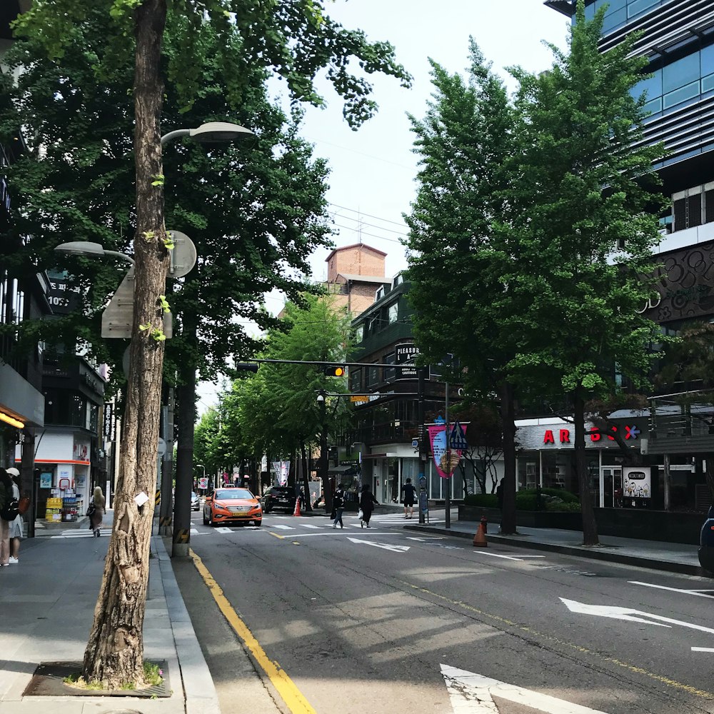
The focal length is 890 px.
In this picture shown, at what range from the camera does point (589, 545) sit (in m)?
22.7

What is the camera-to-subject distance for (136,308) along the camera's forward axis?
25.7 ft

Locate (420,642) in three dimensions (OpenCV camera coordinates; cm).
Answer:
(69, 310, 965)

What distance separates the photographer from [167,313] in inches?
319

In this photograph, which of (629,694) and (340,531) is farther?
(340,531)

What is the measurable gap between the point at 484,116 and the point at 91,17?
1425 centimetres

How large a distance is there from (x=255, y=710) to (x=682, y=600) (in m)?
8.75

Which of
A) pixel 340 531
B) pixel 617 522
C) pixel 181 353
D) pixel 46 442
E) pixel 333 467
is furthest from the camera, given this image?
pixel 333 467

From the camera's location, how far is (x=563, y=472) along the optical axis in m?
40.9

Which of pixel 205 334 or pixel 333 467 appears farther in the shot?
pixel 333 467

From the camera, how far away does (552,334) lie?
22578 mm

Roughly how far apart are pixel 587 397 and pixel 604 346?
148cm

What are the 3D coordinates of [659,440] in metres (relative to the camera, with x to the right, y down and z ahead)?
(8.34, 2.31, 24.47)

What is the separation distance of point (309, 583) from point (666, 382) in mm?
13231

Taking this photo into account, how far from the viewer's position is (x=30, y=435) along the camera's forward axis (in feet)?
94.9

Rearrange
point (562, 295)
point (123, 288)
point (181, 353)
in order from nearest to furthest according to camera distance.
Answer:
1. point (123, 288)
2. point (181, 353)
3. point (562, 295)

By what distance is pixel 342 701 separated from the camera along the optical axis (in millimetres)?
7164

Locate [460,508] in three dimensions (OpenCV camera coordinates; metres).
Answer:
(4.63, 6.81, 39.81)

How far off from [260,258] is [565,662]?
12.6 meters

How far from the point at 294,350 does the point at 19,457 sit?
16115 mm

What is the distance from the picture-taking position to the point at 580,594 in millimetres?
13883

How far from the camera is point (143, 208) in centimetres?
788
